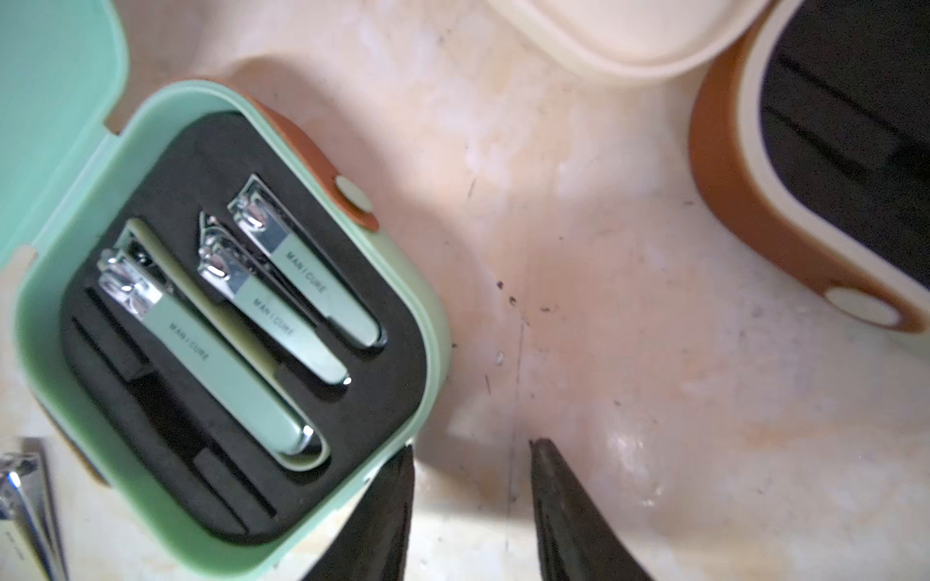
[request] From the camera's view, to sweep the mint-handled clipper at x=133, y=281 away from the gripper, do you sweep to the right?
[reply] No.
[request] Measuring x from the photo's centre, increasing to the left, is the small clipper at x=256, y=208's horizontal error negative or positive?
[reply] Positive.
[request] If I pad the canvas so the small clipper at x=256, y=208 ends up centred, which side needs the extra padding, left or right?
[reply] Left.
